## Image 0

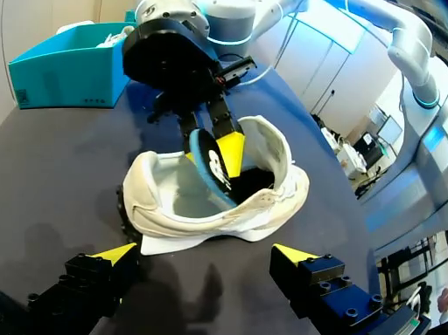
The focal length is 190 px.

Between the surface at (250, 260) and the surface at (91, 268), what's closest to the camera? the surface at (91, 268)
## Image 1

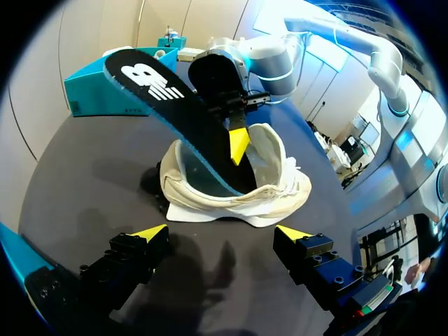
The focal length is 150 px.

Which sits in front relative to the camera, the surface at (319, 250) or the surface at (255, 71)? the surface at (319, 250)
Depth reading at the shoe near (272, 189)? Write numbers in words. seventeen centimetres
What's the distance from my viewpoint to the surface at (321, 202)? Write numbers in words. thirty-three centimetres
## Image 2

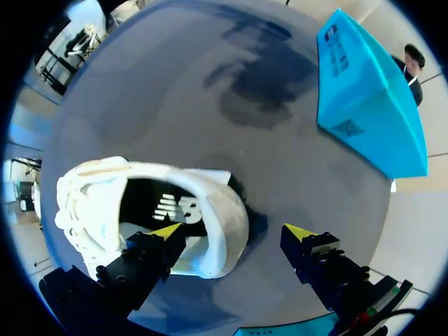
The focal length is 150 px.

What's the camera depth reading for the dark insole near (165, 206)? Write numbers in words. thirteen centimetres
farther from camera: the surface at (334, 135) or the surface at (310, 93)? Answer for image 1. the surface at (334, 135)
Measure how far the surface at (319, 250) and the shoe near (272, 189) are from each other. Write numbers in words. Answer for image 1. twelve centimetres
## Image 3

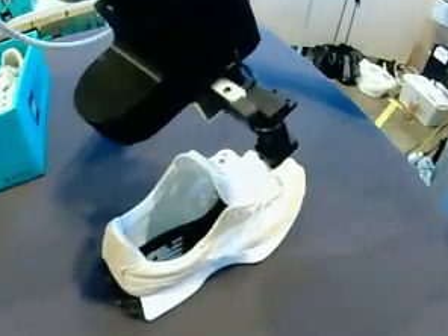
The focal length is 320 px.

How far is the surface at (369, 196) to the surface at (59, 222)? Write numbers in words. forty-eight centimetres
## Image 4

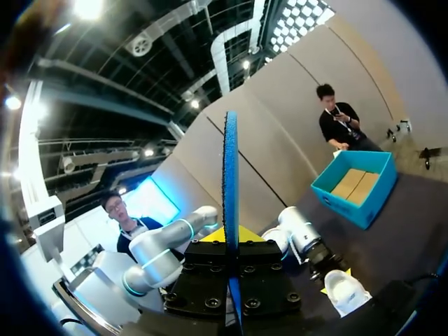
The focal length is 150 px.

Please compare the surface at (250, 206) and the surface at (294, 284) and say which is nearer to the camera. the surface at (294, 284)
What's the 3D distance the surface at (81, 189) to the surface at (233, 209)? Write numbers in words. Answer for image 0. twenty-two centimetres
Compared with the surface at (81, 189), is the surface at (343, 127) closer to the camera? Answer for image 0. no
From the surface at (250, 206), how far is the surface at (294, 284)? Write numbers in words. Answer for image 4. one hundred forty-one centimetres
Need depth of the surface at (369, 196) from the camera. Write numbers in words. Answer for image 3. forty-eight centimetres
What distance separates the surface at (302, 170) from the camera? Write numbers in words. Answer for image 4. one hundred eighty-three centimetres
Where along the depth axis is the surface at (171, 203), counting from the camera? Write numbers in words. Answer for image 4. one hundred eighty-one centimetres
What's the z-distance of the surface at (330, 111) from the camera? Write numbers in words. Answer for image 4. one hundred twenty-six centimetres
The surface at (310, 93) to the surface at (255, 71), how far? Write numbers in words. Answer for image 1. two hundred twenty-three centimetres
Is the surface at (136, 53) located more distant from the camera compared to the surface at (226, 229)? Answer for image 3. no
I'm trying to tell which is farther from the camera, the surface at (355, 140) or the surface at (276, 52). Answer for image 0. the surface at (355, 140)
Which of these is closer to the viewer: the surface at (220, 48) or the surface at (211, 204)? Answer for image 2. the surface at (211, 204)
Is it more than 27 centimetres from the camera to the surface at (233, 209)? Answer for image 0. no
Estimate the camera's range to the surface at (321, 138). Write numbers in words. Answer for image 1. one hundred ninety-eight centimetres
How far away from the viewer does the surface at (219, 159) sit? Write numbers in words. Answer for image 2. eighteen centimetres
